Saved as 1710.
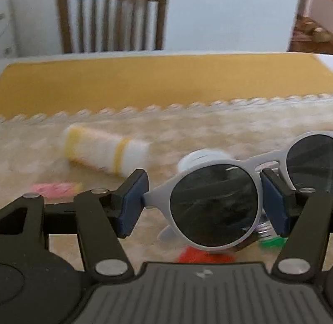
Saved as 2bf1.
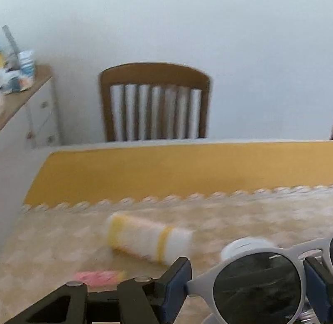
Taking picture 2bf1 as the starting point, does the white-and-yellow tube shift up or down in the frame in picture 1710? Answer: up
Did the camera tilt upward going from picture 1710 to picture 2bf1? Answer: yes
